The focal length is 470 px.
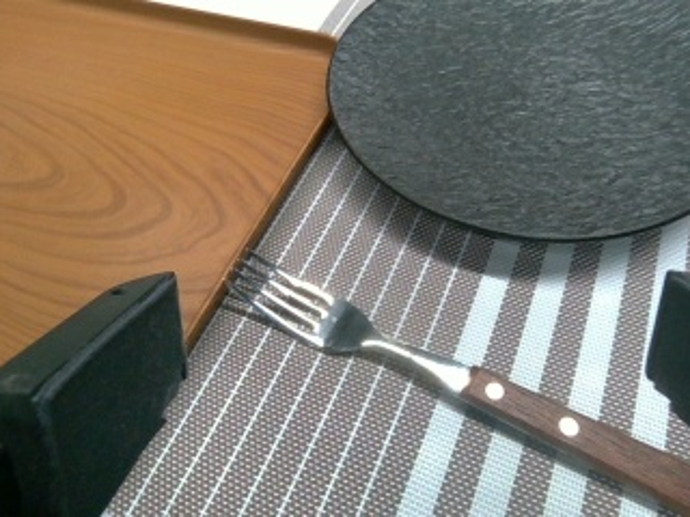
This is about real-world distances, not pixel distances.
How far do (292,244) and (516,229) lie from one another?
0.332 ft

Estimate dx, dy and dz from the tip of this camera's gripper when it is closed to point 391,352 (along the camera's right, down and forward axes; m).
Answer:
(0.004, 0.031, 0.076)

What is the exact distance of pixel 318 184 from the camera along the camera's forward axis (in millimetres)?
240

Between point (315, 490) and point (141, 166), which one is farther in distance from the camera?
point (141, 166)

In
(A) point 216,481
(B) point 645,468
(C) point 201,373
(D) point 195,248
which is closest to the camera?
(B) point 645,468

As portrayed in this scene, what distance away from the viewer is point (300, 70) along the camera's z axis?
28.5cm

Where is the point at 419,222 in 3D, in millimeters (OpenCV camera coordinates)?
(35, -17, 221)

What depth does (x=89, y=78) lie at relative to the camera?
303 mm

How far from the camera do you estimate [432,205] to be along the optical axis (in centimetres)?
19.6

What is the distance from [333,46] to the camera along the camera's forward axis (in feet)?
0.923

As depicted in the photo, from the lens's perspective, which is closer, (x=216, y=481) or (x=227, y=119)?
(x=216, y=481)

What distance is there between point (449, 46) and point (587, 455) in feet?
0.720

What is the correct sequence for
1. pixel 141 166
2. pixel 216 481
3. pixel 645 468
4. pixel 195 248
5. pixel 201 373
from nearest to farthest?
pixel 645 468 → pixel 216 481 → pixel 201 373 → pixel 195 248 → pixel 141 166

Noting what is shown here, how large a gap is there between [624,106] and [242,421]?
233mm

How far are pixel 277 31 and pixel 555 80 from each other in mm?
169

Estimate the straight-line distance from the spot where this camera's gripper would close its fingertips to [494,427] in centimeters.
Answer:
9.0

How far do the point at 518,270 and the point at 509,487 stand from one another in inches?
3.47

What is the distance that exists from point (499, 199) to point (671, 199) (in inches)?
2.84

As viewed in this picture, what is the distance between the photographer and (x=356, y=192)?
234 mm

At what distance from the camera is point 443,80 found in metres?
0.251

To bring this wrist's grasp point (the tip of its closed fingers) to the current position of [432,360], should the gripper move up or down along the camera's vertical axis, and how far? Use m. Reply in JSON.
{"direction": "down", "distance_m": 0.034}

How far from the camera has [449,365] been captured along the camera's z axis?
181 millimetres

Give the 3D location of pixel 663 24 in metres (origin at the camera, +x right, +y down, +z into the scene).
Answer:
(0.173, -0.128, 0.244)

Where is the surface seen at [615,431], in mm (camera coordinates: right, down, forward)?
(94, 60, 157)

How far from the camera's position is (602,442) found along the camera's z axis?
155 millimetres

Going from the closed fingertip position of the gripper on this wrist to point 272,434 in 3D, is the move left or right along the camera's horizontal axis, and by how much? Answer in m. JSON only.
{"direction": "left", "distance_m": 0.042}

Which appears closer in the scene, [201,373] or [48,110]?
[201,373]
